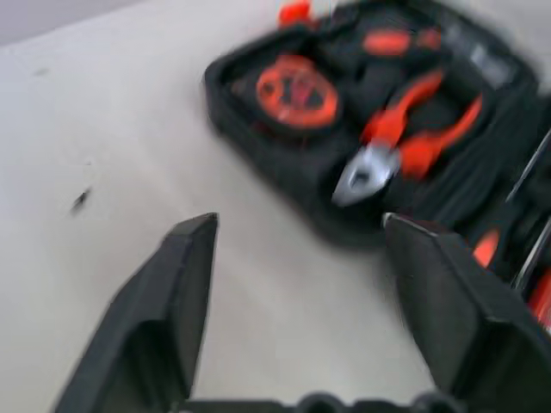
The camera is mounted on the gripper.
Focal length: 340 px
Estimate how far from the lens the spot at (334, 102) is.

Looks like 19 cm.

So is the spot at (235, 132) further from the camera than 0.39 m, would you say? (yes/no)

No.

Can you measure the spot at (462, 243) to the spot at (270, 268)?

Estimated: 9 cm.

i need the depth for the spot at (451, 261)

Maybe 7 cm.

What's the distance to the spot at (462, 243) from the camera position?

7 cm, roughly.

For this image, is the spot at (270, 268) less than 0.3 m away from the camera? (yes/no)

Yes.

